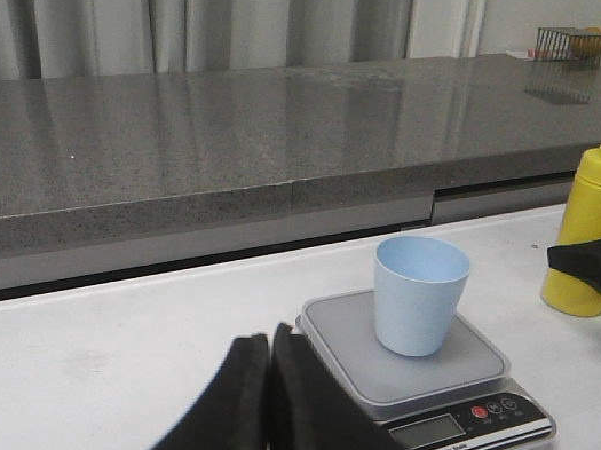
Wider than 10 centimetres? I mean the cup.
No
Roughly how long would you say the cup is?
10.1 centimetres
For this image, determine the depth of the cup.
48.6 centimetres
